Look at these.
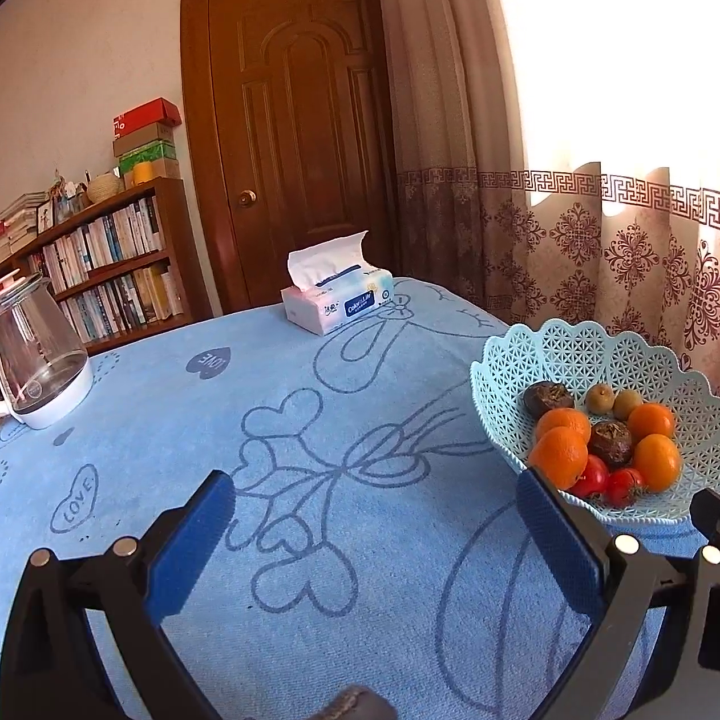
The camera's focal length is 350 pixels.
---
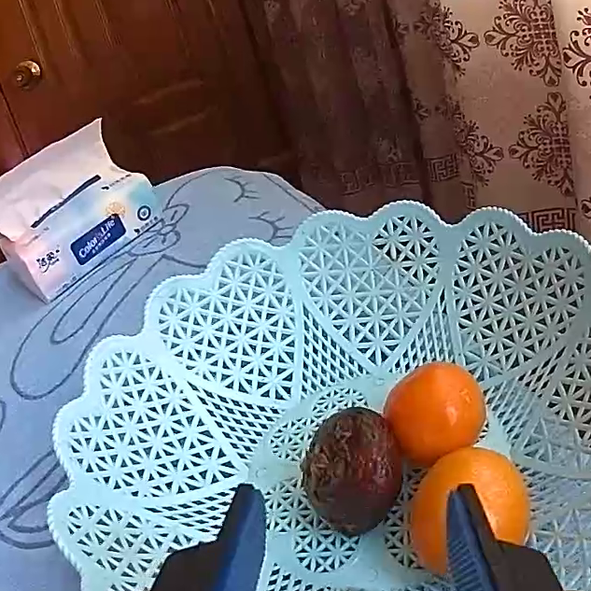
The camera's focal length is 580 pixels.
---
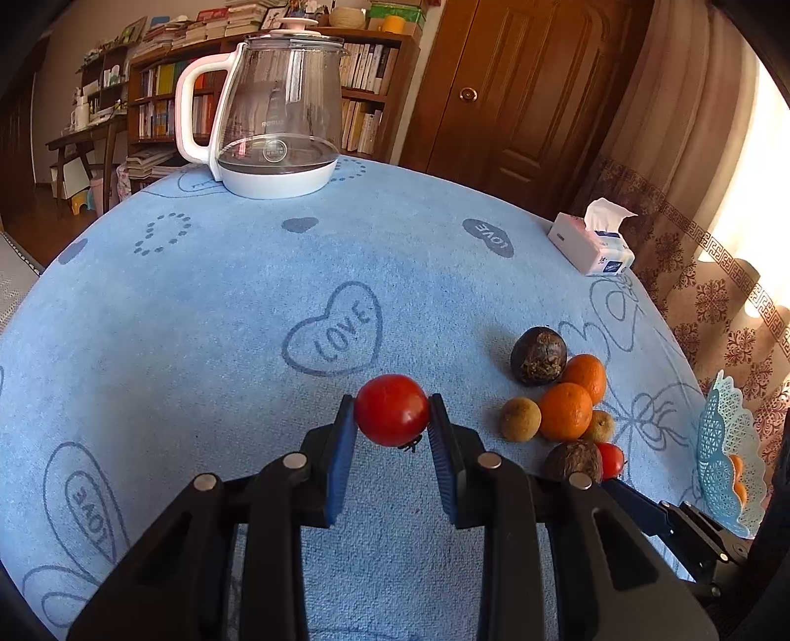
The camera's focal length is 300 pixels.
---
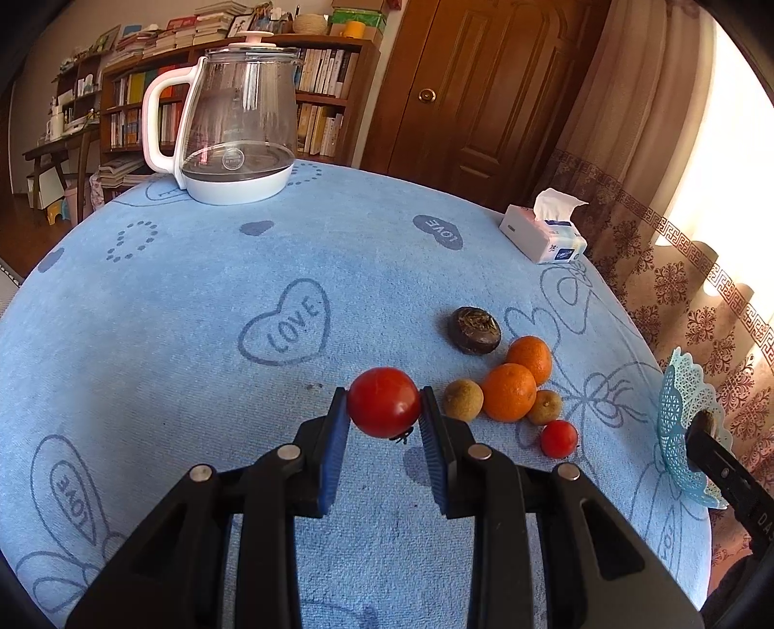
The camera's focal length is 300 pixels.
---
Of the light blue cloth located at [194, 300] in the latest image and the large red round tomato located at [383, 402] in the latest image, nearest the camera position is the large red round tomato.
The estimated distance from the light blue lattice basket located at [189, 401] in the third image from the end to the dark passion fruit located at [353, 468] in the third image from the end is 9.2 cm.
